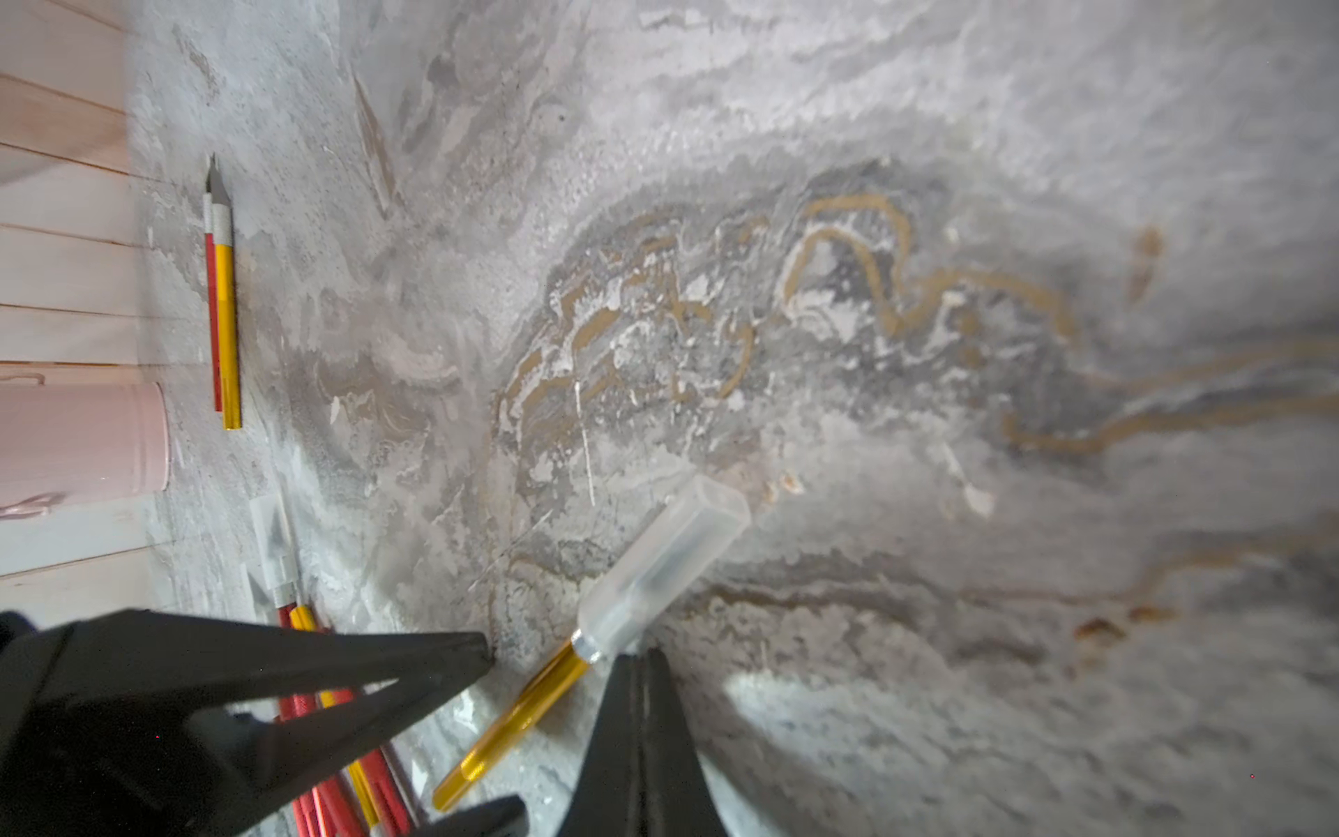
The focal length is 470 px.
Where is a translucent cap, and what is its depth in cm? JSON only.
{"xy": [704, 518], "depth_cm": 9.0}
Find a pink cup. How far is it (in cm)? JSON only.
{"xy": [95, 443], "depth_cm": 37.1}
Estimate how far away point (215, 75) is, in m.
0.265
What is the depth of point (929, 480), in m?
0.069
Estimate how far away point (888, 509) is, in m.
0.072
